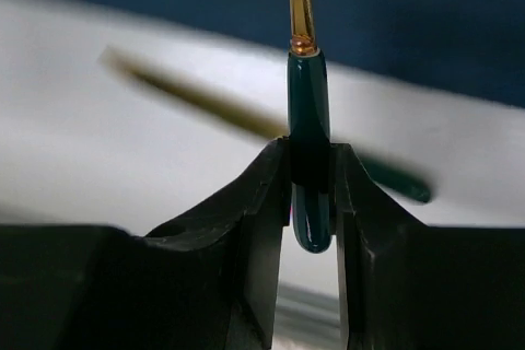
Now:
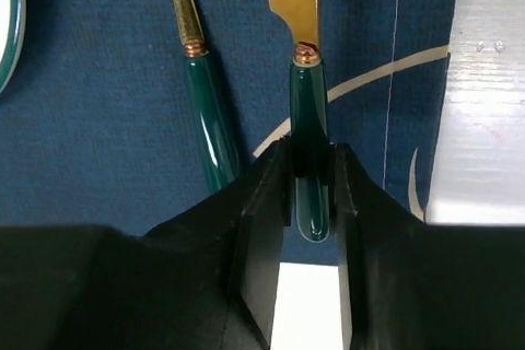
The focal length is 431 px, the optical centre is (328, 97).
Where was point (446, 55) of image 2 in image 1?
out of view
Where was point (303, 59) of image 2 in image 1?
moved
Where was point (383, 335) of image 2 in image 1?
on the gripper
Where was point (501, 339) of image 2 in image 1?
on the gripper
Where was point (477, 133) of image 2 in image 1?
out of view
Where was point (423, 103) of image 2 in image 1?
out of view
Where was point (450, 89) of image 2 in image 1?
out of view
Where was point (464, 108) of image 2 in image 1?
out of view
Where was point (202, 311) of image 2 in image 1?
on the gripper
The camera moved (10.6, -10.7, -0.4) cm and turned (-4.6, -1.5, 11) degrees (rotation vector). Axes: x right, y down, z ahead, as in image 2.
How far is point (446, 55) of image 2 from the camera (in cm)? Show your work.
Match in image 1: out of view, so can't triangulate
Estimated depth ≈ 15.1 cm
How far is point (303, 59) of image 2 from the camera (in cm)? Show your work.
Match in image 1: it moved, so can't triangulate
Estimated depth ≈ 12.0 cm
